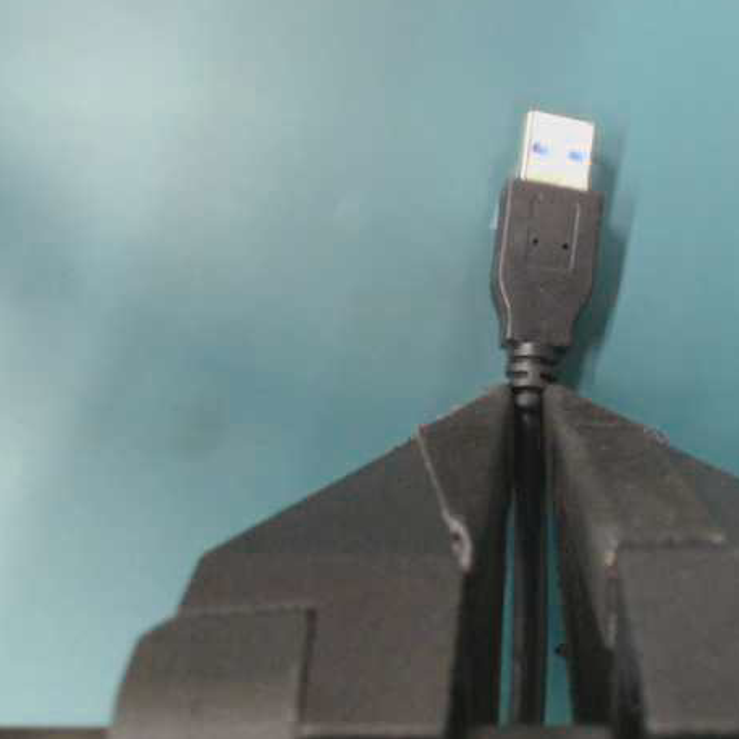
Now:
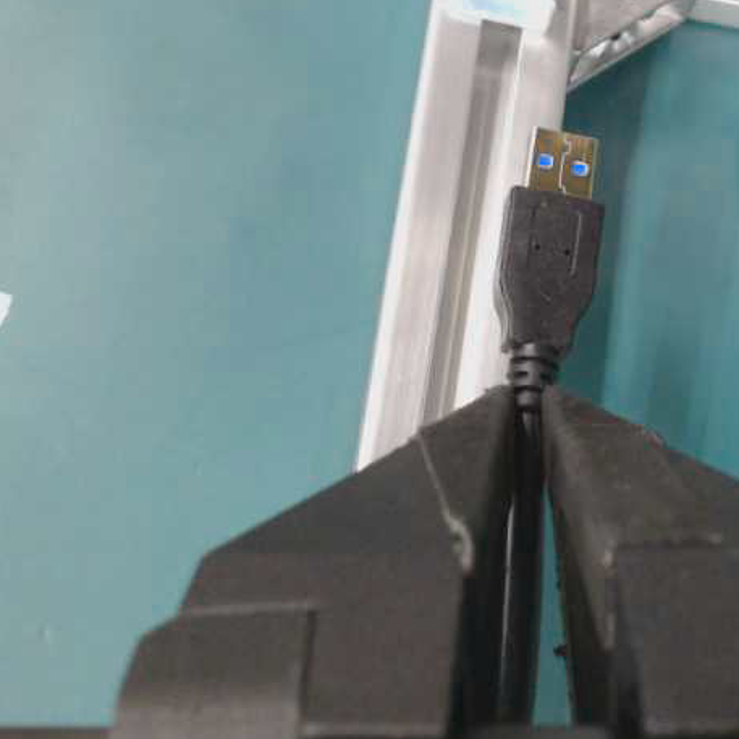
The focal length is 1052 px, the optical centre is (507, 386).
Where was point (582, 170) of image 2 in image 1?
moved
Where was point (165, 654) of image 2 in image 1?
on the gripper
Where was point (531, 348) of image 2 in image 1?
moved
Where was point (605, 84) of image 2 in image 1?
out of view
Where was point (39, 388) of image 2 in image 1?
hidden
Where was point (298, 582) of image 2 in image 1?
on the gripper
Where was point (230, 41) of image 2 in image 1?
out of view
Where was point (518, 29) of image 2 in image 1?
out of view
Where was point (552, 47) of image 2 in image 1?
out of view
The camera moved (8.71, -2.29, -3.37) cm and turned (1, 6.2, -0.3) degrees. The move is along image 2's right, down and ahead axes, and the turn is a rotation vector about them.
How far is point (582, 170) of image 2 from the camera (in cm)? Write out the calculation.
Match in image 1: it moved, so can't triangulate
Estimated depth ~ 17.0 cm
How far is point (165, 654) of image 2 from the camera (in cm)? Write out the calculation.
Match in image 1: it moves with the camera, so can't triangulate
Estimated depth ~ 6.9 cm
